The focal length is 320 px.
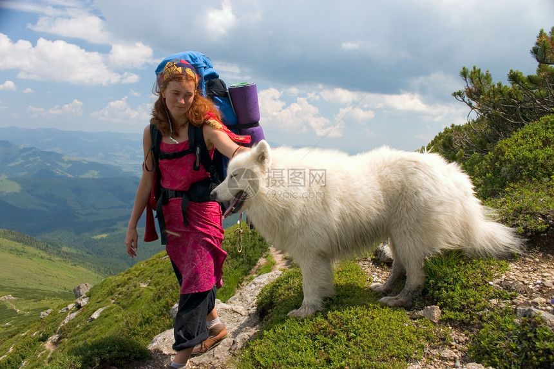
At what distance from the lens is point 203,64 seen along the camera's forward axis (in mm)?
4629

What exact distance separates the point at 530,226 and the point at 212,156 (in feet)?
16.3

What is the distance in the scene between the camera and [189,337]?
435cm

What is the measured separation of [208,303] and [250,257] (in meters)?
6.37

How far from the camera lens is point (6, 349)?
111 feet

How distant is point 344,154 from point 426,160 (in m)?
1.20

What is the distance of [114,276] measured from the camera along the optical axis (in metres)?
29.3

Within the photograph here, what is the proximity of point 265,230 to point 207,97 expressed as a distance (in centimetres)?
208

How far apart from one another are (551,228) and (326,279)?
355 centimetres

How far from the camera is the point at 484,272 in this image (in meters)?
4.61

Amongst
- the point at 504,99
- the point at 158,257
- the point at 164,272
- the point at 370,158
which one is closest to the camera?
the point at 370,158

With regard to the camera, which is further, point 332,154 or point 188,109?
point 332,154

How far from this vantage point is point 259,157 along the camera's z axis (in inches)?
172

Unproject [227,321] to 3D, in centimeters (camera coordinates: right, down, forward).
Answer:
(-101, 276, 653)

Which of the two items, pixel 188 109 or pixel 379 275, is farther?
pixel 379 275

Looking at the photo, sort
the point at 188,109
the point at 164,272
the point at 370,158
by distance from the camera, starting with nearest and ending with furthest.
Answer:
the point at 188,109, the point at 370,158, the point at 164,272

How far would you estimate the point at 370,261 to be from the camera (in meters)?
6.82

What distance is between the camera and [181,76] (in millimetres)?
3947

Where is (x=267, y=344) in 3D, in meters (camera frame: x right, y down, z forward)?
(-0.13, 2.23, 4.49)

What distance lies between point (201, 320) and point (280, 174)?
90.1 inches

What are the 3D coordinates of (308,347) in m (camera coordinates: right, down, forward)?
(0.42, 2.14, 4.26)

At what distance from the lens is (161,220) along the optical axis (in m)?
4.38

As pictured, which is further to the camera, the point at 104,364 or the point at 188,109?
the point at 104,364
